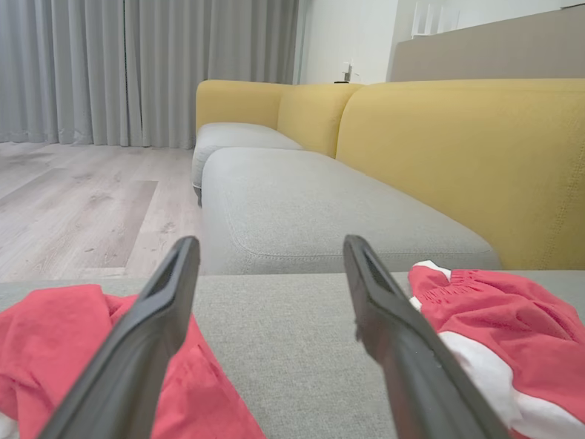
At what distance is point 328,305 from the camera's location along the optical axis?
0.389 m

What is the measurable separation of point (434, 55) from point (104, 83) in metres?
2.886

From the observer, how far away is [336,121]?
1.715 m

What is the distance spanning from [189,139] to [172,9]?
1158 millimetres

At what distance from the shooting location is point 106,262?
119.6 cm

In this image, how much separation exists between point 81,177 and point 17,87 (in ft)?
5.420

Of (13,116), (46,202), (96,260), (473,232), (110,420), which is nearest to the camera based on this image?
(110,420)

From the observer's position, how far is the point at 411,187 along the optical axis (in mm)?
1112

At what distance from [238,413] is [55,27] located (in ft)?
12.492

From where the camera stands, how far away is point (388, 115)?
128.2cm

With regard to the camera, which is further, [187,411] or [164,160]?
[164,160]

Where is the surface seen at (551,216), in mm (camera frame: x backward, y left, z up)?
(-709, -494, 6)

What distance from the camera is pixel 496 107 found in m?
0.844

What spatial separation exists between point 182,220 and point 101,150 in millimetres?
1934

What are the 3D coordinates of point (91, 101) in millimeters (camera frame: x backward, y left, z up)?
(-3193, 1839, 1087)

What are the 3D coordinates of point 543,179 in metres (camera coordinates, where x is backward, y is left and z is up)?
(-0.714, -0.483, 0.076)

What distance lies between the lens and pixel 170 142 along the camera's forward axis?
3505 millimetres

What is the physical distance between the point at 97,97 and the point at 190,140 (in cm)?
91.7

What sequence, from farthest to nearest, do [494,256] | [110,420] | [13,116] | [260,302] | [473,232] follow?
[13,116], [473,232], [494,256], [260,302], [110,420]

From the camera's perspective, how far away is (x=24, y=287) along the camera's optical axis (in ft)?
1.331

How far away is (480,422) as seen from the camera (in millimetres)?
68

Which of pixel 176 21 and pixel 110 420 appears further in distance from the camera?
pixel 176 21

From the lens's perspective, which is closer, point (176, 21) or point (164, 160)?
point (164, 160)
